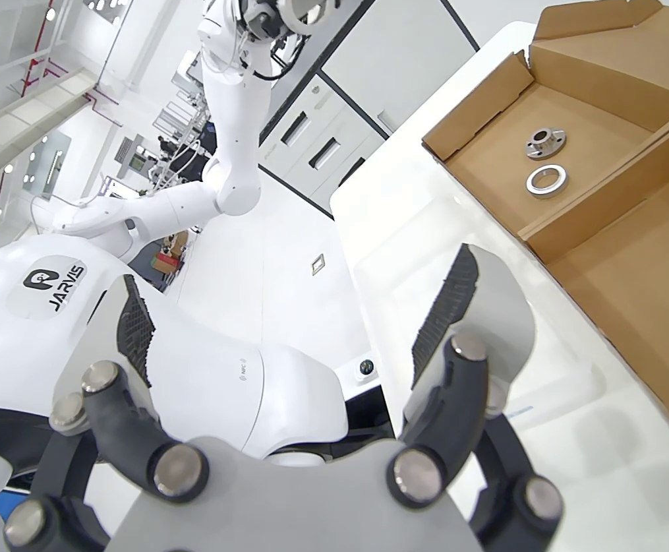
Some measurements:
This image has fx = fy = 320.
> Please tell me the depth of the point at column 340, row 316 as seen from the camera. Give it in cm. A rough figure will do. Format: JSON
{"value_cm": 194}
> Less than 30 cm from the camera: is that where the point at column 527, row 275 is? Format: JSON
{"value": false}
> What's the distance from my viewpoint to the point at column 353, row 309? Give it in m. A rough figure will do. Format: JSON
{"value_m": 1.89}
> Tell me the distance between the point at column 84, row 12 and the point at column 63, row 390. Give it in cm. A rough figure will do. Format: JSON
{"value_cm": 684}
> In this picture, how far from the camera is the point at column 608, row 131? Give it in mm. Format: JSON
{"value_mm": 437}
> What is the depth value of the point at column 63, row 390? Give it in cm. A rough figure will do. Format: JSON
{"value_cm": 8}
